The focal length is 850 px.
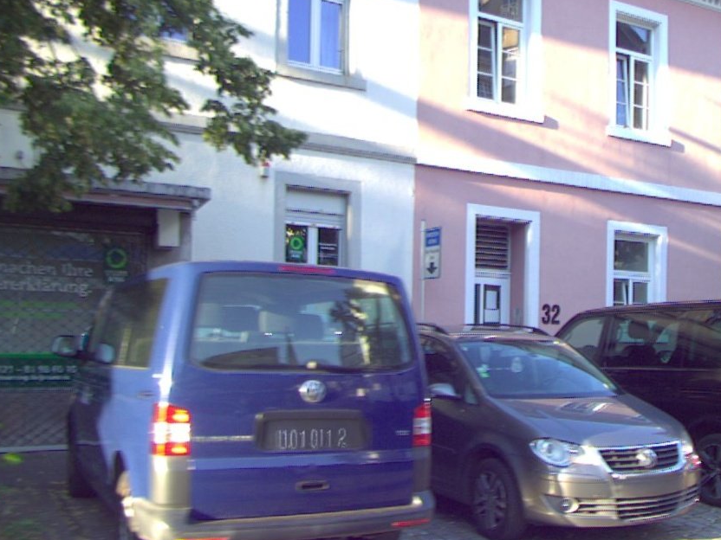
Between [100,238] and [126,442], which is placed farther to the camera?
[100,238]

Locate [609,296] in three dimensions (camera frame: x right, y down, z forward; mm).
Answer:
(4607, 464, 15390)

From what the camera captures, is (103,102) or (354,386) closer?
(354,386)

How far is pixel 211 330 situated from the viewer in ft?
16.8

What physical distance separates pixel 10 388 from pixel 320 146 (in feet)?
17.2

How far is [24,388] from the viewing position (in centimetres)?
1100

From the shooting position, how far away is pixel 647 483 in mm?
6106

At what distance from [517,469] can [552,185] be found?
30.1 ft

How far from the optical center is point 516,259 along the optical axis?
1455 centimetres

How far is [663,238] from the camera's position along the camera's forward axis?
15690mm

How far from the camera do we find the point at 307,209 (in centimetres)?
1297

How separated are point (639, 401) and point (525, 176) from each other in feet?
27.3

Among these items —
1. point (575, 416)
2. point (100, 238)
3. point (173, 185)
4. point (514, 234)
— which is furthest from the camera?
point (514, 234)

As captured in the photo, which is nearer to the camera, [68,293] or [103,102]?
[103,102]

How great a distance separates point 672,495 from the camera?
6311 millimetres

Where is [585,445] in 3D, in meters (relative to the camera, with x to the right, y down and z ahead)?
(1.68, 1.25, 6.16)

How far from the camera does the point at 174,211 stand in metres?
11.9

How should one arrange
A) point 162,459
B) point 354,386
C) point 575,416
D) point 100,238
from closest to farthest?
point 162,459 < point 354,386 < point 575,416 < point 100,238

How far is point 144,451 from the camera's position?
15.9 feet

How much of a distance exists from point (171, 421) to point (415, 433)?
61.1 inches

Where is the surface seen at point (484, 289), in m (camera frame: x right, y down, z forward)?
(2.20, 0.32, 14.78)

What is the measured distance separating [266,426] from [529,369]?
162 inches

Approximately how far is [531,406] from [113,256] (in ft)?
22.5
